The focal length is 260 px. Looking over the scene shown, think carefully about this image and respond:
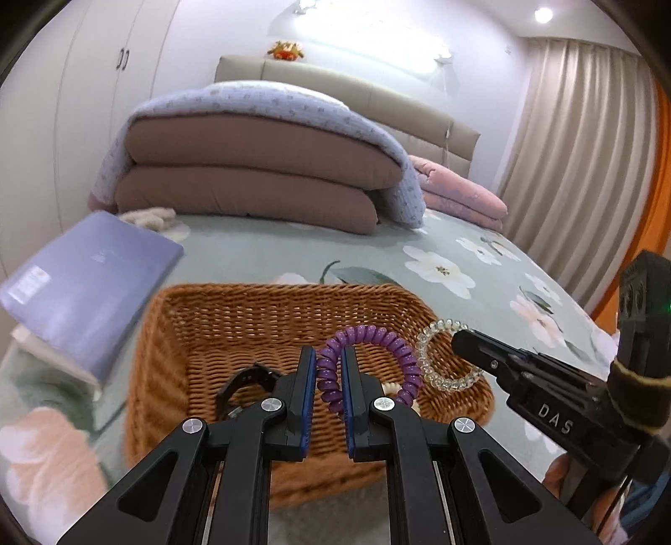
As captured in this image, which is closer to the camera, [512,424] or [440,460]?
[440,460]

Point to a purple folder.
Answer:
(84,285)

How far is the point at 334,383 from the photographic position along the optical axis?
0.117m

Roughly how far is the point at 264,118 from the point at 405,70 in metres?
1.616

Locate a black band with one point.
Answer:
(248, 377)

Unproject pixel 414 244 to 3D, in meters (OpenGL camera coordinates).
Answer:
(0.220, 0.113, -0.649)

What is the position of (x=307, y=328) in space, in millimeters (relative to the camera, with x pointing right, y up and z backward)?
(-24, -43, -269)

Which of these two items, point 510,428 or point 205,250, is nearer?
point 510,428

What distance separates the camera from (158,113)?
334 millimetres

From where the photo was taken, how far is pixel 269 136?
17.29 inches

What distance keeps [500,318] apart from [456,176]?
971 mm

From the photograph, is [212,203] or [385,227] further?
[385,227]

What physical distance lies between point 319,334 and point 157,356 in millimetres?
166

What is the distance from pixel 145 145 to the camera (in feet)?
1.174

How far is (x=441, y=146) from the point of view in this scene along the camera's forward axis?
1529 mm

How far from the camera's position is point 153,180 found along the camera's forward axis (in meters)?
0.405

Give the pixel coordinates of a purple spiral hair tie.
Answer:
(369, 335)

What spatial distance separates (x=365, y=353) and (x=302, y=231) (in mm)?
334

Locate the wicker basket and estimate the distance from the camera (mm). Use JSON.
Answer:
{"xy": [167, 335], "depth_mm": 187}

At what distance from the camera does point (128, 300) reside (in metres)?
0.230

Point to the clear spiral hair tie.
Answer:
[436,369]

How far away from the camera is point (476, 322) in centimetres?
41.1
